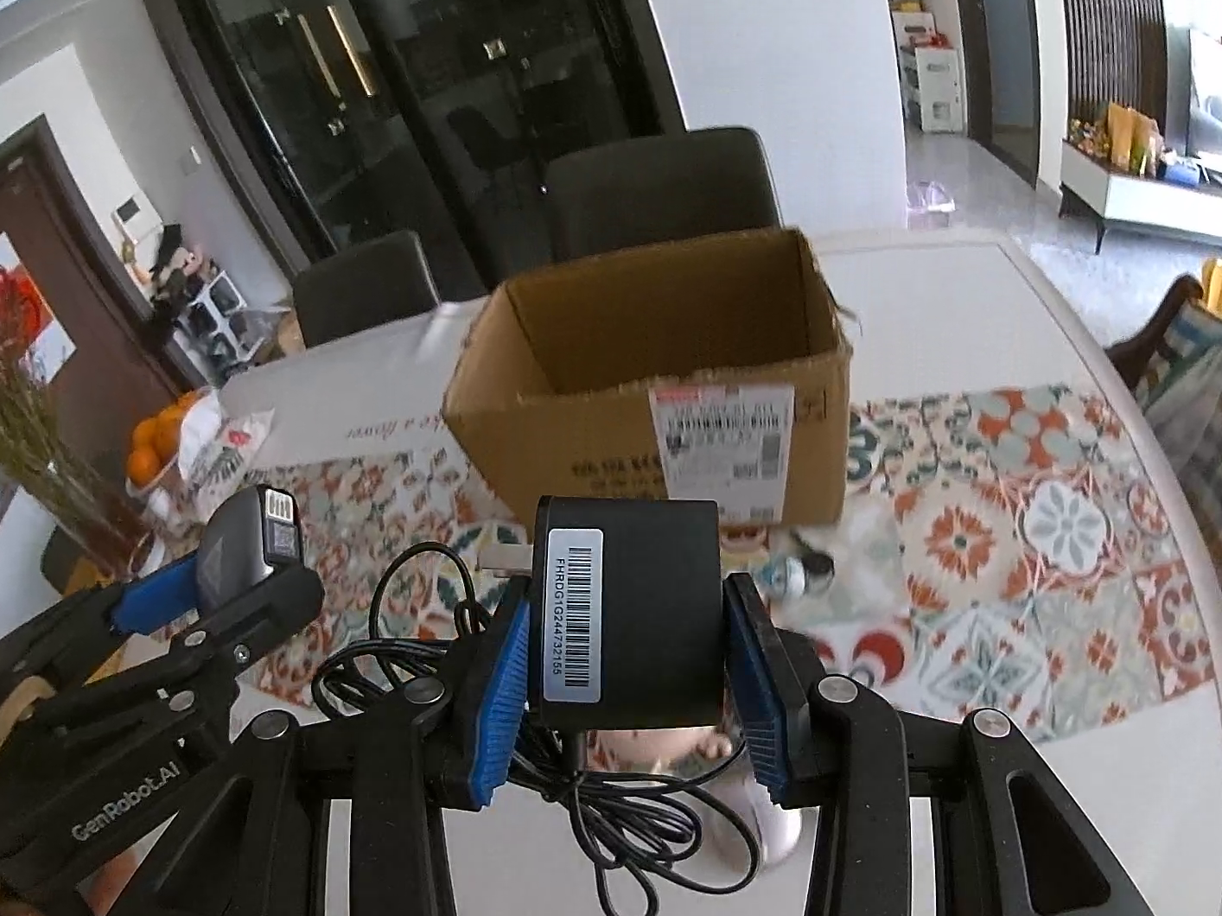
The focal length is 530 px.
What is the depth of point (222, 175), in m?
1.283
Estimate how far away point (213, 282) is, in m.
1.545
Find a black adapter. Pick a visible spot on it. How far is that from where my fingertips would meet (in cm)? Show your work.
Where the fingertips would meet: pixel (632, 601), depth ≈ 12.9 cm
Black adapter: pixel (627, 625), depth ≈ 10.4 cm
Ahead = object depth - fingertip depth = 10.4 - 12.9 = -2.5 cm
Right of the fingertips ≈ -0.1 cm
Down from the fingertips ≈ -0.2 cm
Distance = √(ahead² + right² + down²) = √((-2.5)² + (-0.1)² + (-0.2)²) = 2.5 cm
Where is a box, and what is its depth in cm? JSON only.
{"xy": [714, 344], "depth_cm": 40.7}
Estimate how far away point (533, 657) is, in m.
0.102
